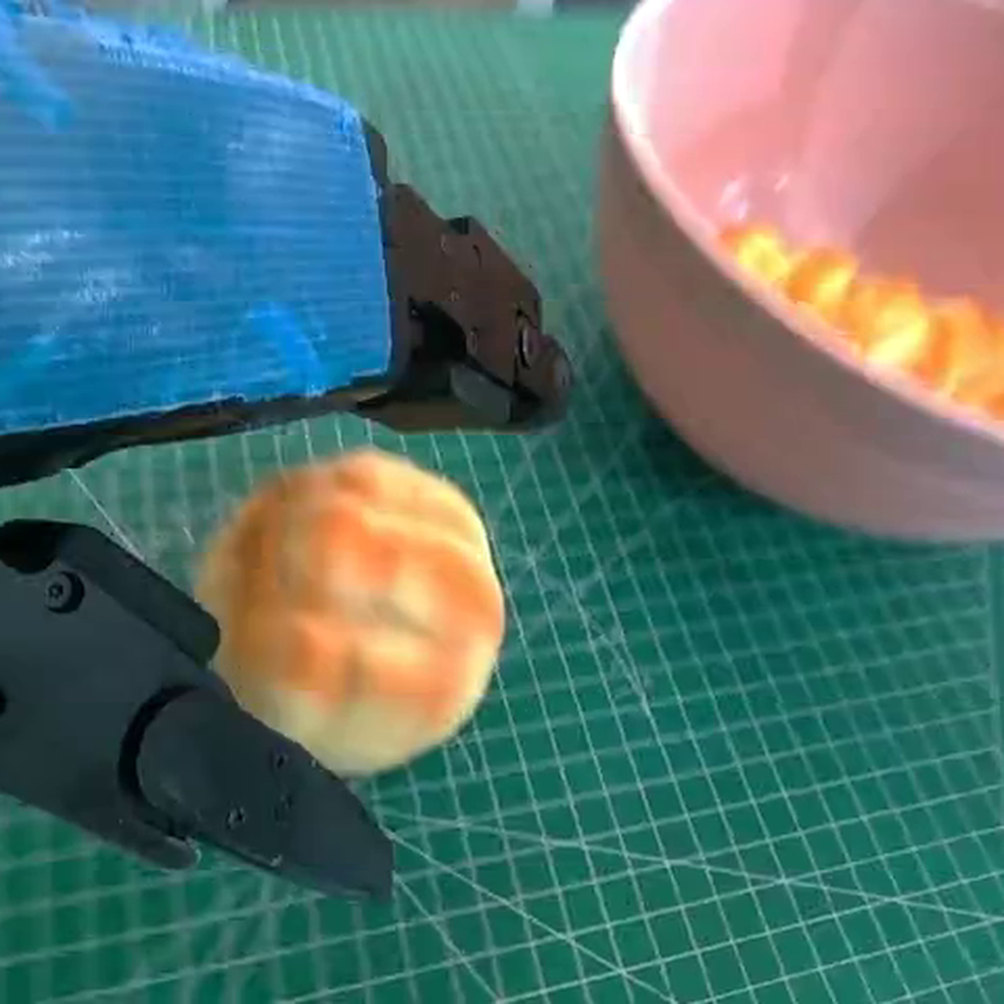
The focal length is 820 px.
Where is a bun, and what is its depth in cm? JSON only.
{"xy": [348, 605], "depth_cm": 13.6}
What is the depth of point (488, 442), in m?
0.232
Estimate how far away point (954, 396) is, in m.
0.213
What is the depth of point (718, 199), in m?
0.263
